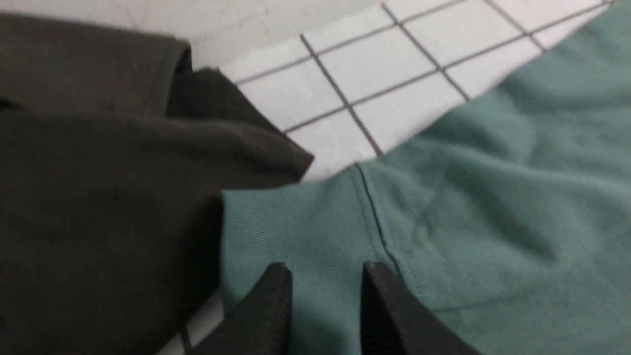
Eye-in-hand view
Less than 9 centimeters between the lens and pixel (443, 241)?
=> No
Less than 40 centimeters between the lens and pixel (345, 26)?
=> Yes
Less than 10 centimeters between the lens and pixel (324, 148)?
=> No
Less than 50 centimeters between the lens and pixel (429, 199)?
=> Yes
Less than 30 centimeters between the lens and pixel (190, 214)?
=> Yes
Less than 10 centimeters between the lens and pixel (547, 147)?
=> No
